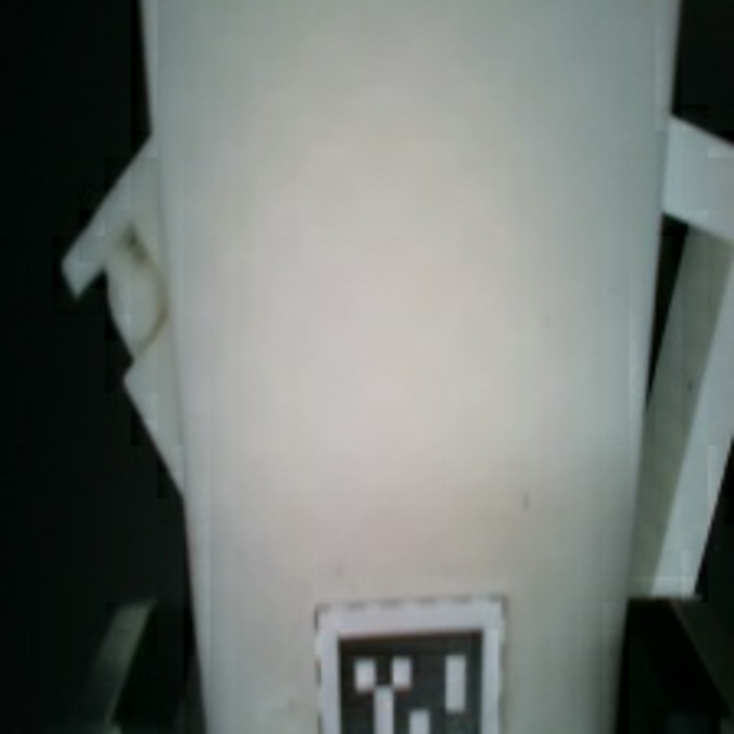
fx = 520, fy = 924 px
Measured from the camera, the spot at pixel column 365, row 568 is 6.3 cm away.
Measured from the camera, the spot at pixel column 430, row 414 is 6.1 cm away.
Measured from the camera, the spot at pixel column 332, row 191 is 5.8 cm away.
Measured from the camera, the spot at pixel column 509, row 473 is 6.3 cm away.
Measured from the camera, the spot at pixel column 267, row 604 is 6.4 cm away.
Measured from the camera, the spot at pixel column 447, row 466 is 6.2 cm away.
